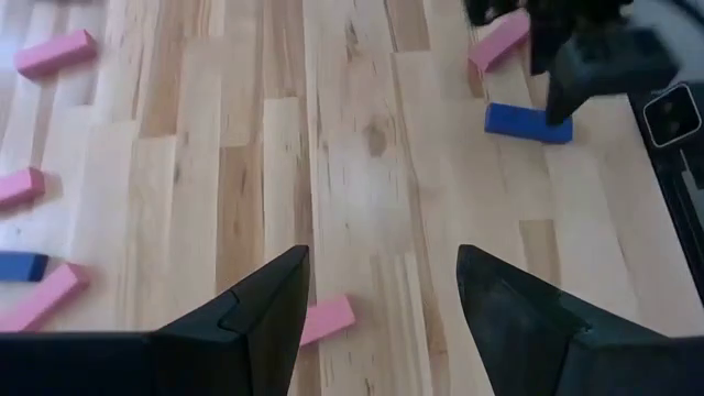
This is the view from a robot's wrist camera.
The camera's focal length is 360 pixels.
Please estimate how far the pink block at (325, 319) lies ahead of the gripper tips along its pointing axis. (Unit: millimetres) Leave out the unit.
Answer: 139
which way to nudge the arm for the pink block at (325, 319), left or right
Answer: left
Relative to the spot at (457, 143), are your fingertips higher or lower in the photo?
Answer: lower
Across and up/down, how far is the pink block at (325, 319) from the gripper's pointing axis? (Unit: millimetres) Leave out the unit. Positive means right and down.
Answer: [-34, 131]
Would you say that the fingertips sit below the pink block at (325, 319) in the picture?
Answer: no
